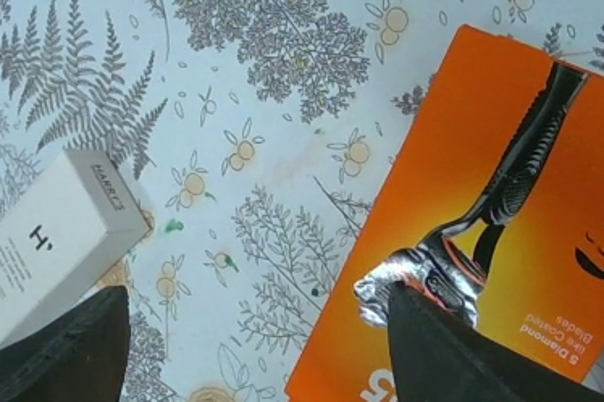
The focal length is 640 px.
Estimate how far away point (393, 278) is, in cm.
26.0
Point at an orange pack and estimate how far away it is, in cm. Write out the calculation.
Position in the image: (548, 180)
Opposite edges: (365, 225), (603, 348)
Span in pixels = √((603 − 365)² + (348 − 225)²) = 268 px
Actual span ≈ 9.8 cm
Distance from the camera = focal length × actual span ÷ span in pixels = 640 × 9.8 ÷ 268 = 23.4 cm
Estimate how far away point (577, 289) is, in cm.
22.4
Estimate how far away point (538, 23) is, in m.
0.247
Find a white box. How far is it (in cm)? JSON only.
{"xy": [78, 220], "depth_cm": 33.7}
